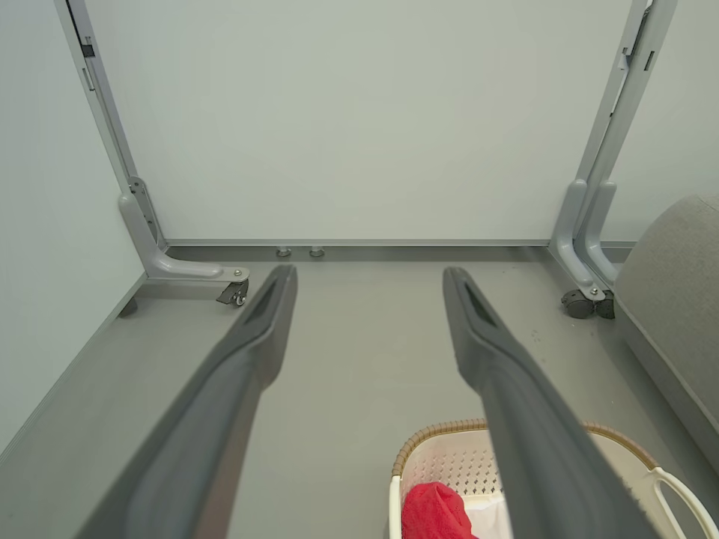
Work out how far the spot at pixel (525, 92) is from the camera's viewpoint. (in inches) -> 26.9 inches
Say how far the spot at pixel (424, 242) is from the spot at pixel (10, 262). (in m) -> 0.742 metres
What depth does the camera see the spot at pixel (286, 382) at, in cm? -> 64.9 centimetres
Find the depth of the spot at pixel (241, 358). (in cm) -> 7.7 centimetres
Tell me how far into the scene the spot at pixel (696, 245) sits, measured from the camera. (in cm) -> 50.7 centimetres
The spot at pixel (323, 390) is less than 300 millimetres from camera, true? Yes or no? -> no
